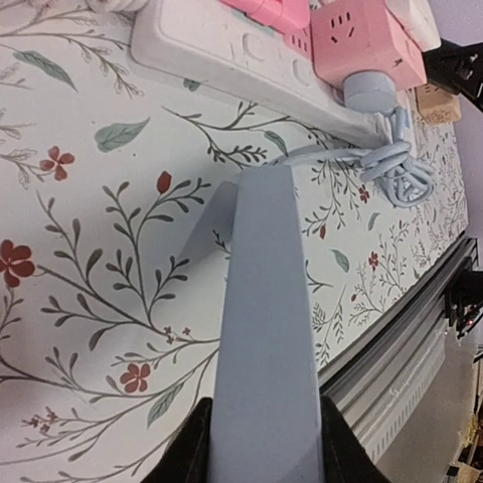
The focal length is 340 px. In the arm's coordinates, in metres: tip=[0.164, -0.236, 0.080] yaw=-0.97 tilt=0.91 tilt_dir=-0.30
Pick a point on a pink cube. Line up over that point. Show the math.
Pink cube: pixel (362, 40)
Where the gripper would land: (143, 355)
Offset right in the image: about 0.103 m
Offset up in the image: about 0.186 m
Image right, in the arm's axes = (cos(yaw), sin(yaw)) = (cos(-0.97), sin(-0.97)) = (0.565, -0.825)
Image up, in the arm's axes = (-sin(yaw), cos(yaw)) = (0.825, 0.565)
Move = offset right * image right + offset up * image up = 0.103 * (0.565, -0.825) + 0.186 * (0.825, 0.565) = (0.212, 0.020) m
Target = tip + move = (0.164, -0.236) + (0.212, 0.020) = (0.376, -0.216) m
Distance to move = sqrt(0.212^2 + 0.020^2) = 0.213 m
Already lined up (within 0.02 m)? 0.213 >= 0.02, so no
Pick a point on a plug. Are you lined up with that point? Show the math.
Plug: pixel (372, 93)
Where the gripper would land: (143, 355)
Offset right in the image: about 0.120 m
Offset up in the image: about 0.155 m
Image right, in the arm's axes = (cos(yaw), sin(yaw)) = (cos(-0.97), sin(-0.97)) = (0.565, -0.825)
Image up, in the arm's axes = (-sin(yaw), cos(yaw)) = (0.825, 0.565)
Move = offset right * image right + offset up * image up = 0.120 * (0.565, -0.825) + 0.155 * (0.825, 0.565) = (0.196, -0.011) m
Target = tip + move = (0.164, -0.236) + (0.196, -0.011) = (0.360, -0.247) m
Distance to move = sqrt(0.196^2 + (-0.011)^2) = 0.196 m
Lined up (within 0.02 m)? 0.196 >= 0.02, so no
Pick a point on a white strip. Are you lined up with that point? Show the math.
White strip: pixel (226, 55)
Where the gripper would land: (143, 355)
Offset right in the image: about 0.023 m
Offset up in the image: about 0.149 m
Image right, in the arm's axes = (cos(yaw), sin(yaw)) = (cos(-0.97), sin(-0.97)) = (0.565, -0.825)
Image up, in the arm's axes = (-sin(yaw), cos(yaw)) = (0.825, 0.565)
Move = offset right * image right + offset up * image up = 0.023 * (0.565, -0.825) + 0.149 * (0.825, 0.565) = (0.136, 0.065) m
Target = tip + move = (0.164, -0.236) + (0.136, 0.065) = (0.300, -0.171) m
Distance to move = sqrt(0.136^2 + 0.065^2) = 0.151 m
Lined up (within 0.02 m)? 0.151 >= 0.02, so no
